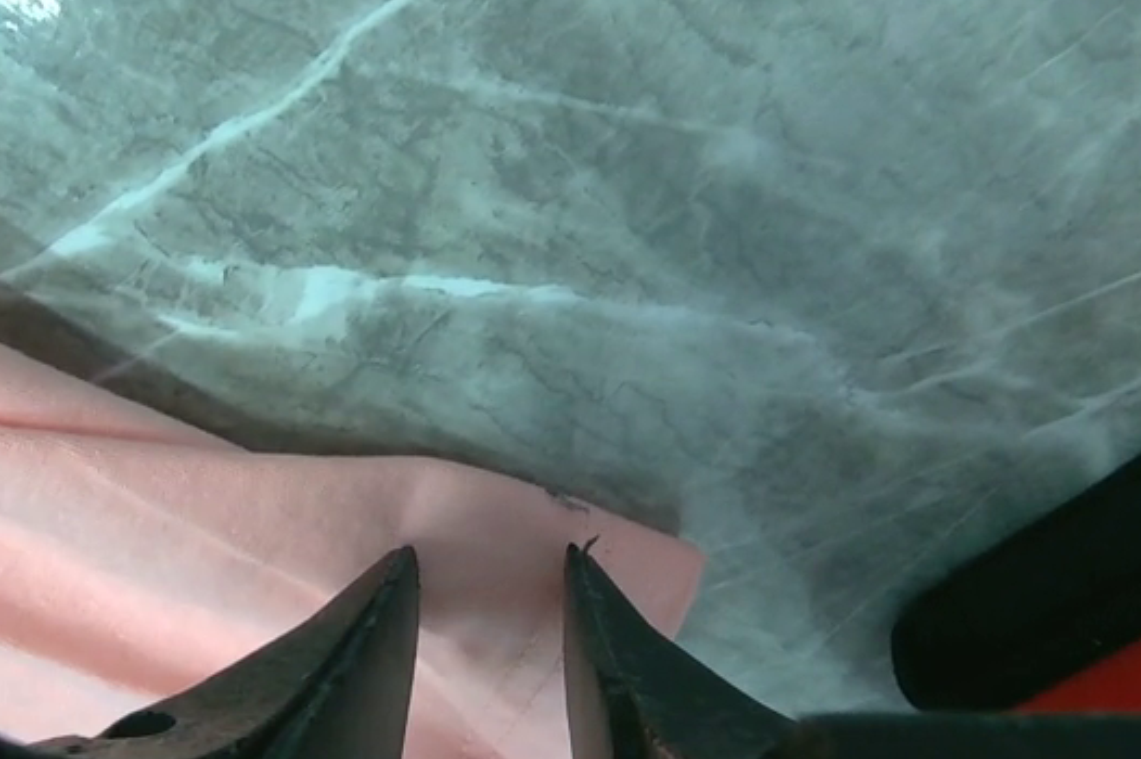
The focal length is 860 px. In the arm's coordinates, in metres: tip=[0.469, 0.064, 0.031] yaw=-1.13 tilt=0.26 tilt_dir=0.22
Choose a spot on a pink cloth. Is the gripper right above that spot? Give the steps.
Pink cloth: at (40, 556)
Spot straight below the gripper: (486, 537)
Gap right in the image ≈ -0.080 m
Gap up in the image ≈ 0.001 m
Image right, in the arm's axes = (cos(yaw), sin(yaw)) = (cos(-1.13), sin(-1.13)) = (0.427, -0.904)
Image up, in the arm's axes = (-sin(yaw), cos(yaw)) = (0.904, 0.427)
Move = gap right · image right + gap up · image up = -0.080 · (0.427, -0.904) + 0.001 · (0.904, 0.427) = (-0.033, 0.073) m
New position = tip + move = (0.469, 0.064) + (-0.033, 0.073) = (0.436, 0.137) m
Distance to move = √((-0.033)² + 0.073²) = 0.080 m
Lined up (within 0.02 m)? 0.080 ≥ 0.02, so no
